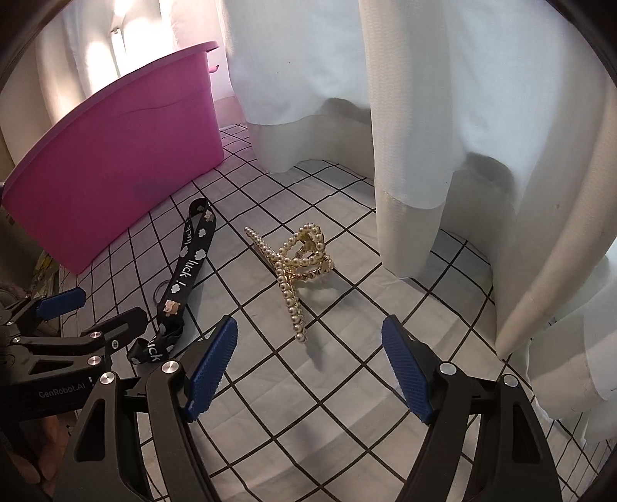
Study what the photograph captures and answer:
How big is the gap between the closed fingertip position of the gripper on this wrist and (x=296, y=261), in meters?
0.054

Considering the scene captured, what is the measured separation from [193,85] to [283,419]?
1.130 ft

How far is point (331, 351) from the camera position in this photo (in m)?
0.154

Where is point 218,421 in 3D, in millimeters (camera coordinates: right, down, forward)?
(-62, 106, 126)

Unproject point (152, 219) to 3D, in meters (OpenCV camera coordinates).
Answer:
(-0.207, -0.058, 0.261)

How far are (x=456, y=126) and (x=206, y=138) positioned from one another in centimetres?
29.6

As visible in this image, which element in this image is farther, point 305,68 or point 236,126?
point 236,126

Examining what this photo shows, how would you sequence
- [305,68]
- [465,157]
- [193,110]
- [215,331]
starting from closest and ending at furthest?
[215,331] → [465,157] → [305,68] → [193,110]

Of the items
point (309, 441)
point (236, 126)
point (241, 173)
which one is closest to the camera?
point (309, 441)

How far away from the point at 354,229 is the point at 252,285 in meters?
0.105

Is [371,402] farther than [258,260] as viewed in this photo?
No

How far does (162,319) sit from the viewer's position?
154mm

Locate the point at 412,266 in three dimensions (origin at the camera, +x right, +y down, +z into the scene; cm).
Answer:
(7.9, 0.3, 17.3)

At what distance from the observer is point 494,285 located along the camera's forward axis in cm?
16.5

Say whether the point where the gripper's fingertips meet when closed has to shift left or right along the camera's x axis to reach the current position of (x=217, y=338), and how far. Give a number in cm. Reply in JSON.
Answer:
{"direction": "left", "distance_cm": 4.0}

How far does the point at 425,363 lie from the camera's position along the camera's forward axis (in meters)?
0.076

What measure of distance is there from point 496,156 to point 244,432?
275 mm

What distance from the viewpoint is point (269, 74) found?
0.193 metres

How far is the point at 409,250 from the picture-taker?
16.2 centimetres

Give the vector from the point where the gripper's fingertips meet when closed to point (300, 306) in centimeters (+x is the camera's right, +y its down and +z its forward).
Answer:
(-0.8, -0.5, 4.4)

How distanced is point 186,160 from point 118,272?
0.171m

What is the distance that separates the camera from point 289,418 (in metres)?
0.128

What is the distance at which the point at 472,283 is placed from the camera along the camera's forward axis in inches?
6.79

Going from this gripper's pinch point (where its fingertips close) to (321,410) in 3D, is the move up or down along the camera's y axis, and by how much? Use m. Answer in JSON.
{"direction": "down", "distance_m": 0.056}

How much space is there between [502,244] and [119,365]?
0.361 meters

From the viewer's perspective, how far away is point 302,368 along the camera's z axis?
148 mm

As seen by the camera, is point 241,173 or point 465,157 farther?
point 241,173
